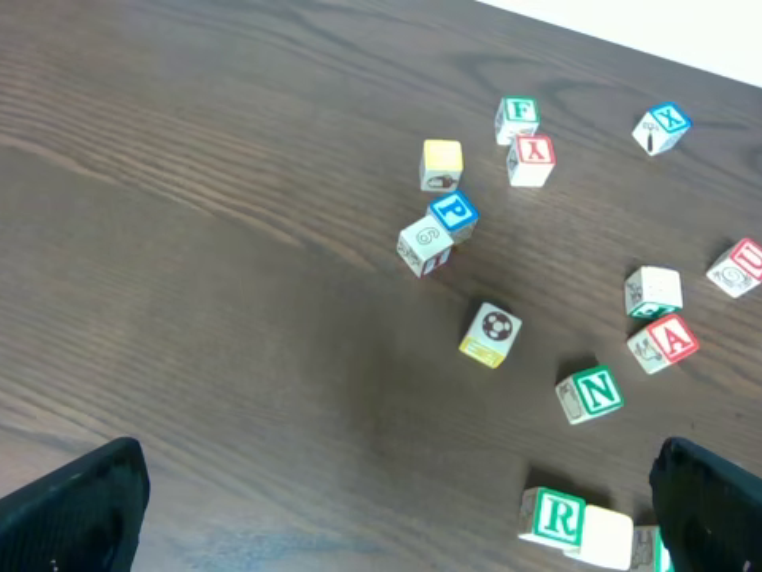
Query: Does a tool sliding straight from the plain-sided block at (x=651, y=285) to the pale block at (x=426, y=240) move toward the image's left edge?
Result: yes
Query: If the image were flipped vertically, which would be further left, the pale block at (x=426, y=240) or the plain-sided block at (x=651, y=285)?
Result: the pale block
